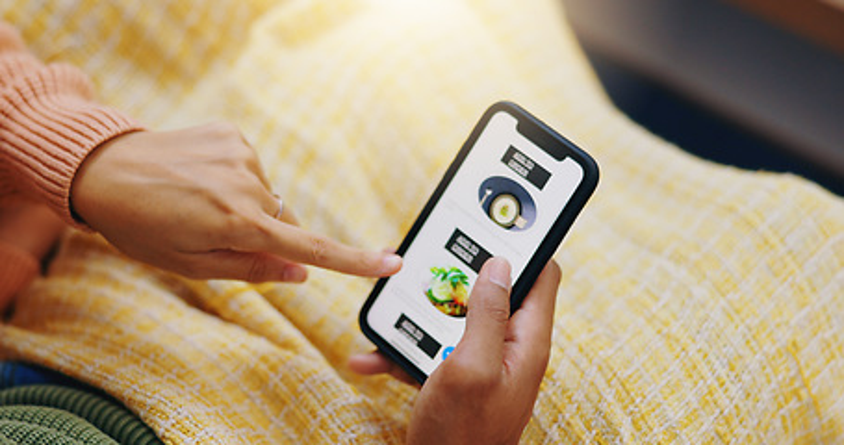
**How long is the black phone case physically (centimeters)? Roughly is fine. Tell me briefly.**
around 14 centimetres

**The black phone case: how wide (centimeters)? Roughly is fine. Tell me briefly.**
7 centimetres, roughly.

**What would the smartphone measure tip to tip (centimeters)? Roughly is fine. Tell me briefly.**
Estimated 15 centimetres.

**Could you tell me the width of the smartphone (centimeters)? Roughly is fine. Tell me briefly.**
Best guess: 7 centimetres.

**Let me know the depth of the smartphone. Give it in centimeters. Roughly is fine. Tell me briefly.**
59 centimetres.

